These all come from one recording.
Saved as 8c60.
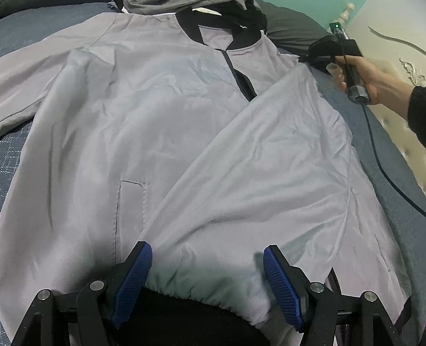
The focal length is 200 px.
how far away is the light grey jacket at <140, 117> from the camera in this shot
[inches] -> 6.1
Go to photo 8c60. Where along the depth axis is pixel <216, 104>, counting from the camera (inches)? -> 8.3
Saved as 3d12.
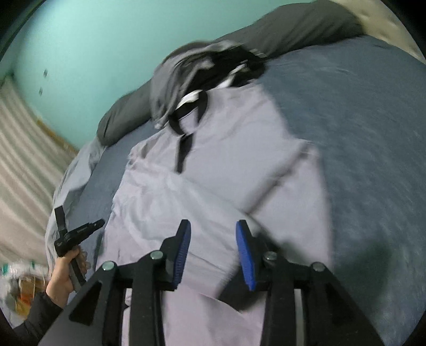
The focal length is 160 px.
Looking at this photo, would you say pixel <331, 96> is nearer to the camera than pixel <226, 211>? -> no
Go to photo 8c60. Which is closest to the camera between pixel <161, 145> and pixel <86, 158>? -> pixel <86, 158>
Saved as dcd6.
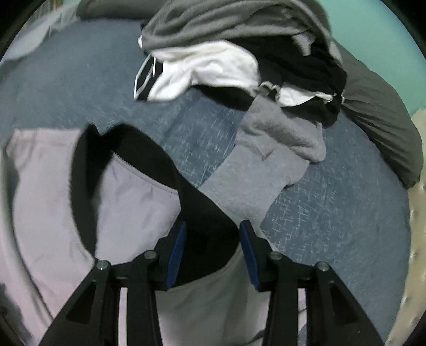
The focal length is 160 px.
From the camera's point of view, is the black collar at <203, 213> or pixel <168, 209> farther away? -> pixel <168, 209>
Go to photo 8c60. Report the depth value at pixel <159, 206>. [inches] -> 5.1
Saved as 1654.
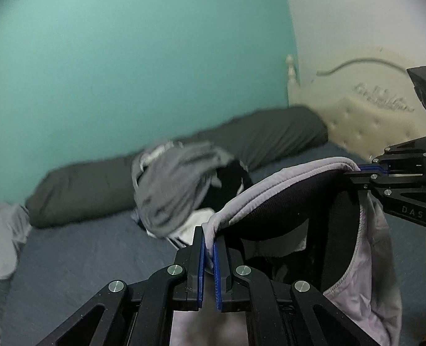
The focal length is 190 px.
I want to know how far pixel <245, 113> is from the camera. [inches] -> 46.5
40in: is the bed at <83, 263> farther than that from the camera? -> no
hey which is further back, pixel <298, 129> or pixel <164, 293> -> pixel <298, 129>
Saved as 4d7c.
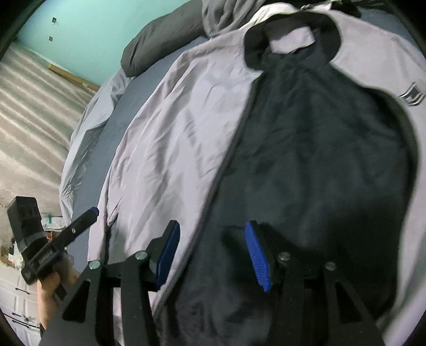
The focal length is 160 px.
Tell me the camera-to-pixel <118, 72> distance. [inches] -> 35.5
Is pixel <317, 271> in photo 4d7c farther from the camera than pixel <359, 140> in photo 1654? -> no
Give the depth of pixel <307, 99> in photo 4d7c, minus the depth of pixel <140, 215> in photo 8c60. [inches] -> 0.8
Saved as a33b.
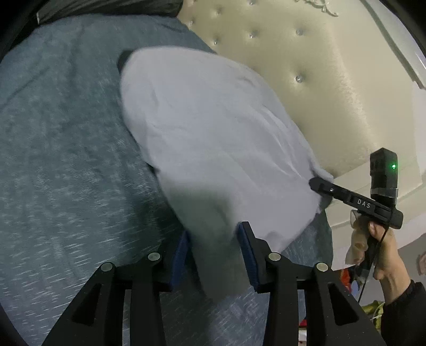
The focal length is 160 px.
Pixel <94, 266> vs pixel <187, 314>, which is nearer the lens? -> pixel <94, 266>
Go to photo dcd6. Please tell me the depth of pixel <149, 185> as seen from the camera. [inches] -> 5.9
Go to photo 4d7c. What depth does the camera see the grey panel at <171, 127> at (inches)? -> 9.2
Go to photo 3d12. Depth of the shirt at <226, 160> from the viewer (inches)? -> 11.3
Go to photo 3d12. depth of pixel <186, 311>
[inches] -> 6.7
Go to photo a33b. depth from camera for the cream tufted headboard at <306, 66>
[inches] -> 10.6
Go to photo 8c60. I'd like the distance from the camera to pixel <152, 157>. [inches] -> 5.7
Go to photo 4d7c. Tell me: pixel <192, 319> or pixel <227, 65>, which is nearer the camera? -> pixel <192, 319>
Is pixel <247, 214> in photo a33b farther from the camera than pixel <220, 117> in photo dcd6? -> no
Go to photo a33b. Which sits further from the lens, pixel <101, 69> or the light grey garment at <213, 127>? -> pixel <101, 69>
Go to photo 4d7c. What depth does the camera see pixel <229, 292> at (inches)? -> 4.9
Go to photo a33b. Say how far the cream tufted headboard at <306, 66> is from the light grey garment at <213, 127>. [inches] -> 12.9
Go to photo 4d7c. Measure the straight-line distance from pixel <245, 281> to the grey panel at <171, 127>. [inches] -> 8.8
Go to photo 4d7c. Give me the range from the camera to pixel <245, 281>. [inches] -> 4.8
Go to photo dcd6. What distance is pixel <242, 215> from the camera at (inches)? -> 6.2
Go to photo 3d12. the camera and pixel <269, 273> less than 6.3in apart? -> yes
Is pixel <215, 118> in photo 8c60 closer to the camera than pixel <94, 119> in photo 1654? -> yes
